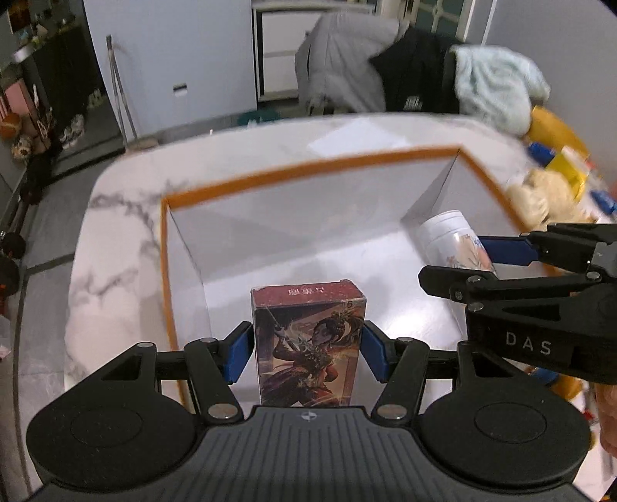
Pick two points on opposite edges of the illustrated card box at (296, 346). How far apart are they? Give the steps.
Real size ≈ 4.9 cm
Endpoints: (256, 350), (359, 341)
Size in pixels = √((359 - 256)² + (350 - 341)²) = 103 px
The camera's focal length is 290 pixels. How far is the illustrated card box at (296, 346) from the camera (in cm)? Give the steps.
Distance from the camera = focal length · real size / size in pixels = 290 · 4.9 / 103 = 13.8 cm
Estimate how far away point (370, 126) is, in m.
0.469
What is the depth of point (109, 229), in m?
0.326
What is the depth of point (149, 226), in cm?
32.9
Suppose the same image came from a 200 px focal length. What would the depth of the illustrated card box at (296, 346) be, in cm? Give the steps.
Distance from the camera = focal length · real size / size in pixels = 200 · 4.9 / 103 = 9.5 cm
